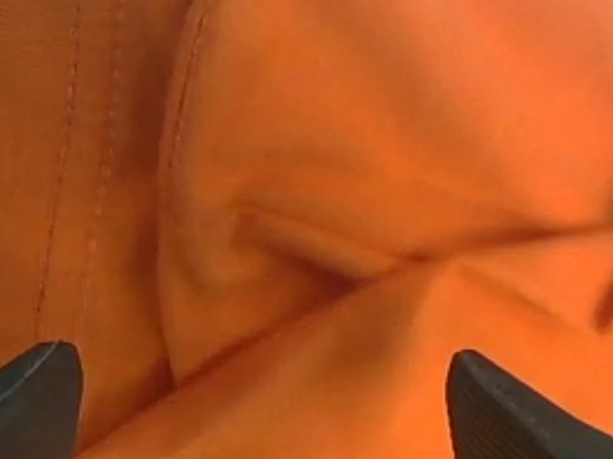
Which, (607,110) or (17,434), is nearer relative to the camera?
(17,434)

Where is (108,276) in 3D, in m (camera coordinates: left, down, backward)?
(0.037, 0.009, -0.169)

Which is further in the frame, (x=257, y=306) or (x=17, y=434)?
(x=257, y=306)

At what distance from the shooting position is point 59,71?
15.8 cm

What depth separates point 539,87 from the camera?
170mm

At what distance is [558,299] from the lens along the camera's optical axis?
170 millimetres

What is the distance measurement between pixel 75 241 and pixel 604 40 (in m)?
0.104

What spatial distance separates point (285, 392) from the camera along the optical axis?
171mm

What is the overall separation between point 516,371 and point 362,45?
0.070 m

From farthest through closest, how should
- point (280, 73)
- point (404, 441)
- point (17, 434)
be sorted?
1. point (404, 441)
2. point (280, 73)
3. point (17, 434)

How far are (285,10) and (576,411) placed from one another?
0.098 metres

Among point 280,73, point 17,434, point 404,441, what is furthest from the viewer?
point 404,441

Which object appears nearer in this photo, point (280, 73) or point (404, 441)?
point (280, 73)

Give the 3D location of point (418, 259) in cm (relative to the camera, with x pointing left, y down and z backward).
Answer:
(-2.0, 0.6, -17.0)

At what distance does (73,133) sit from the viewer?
6.35 inches

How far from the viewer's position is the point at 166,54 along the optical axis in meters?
0.158

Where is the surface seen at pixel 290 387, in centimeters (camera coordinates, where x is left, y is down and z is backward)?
(0.3, 3.0, -17.1)

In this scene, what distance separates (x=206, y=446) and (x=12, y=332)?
0.043 metres

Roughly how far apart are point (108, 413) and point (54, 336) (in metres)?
0.019

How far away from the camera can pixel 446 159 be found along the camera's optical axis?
16.6 centimetres

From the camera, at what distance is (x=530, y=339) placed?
17.6 cm

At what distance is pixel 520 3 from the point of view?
167 millimetres

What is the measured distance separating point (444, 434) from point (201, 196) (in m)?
0.070
